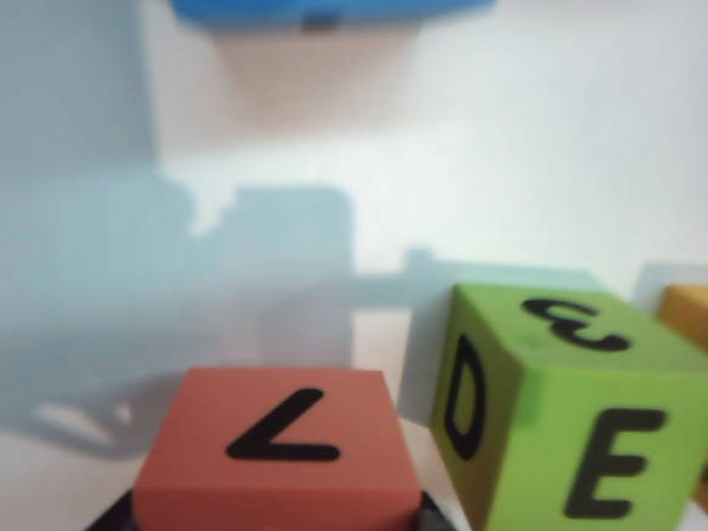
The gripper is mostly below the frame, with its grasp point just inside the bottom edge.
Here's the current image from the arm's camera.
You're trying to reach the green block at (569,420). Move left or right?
right
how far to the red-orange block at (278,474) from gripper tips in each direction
1 mm to the right, 8 mm up, 1 mm forward
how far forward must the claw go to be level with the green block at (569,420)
27 mm
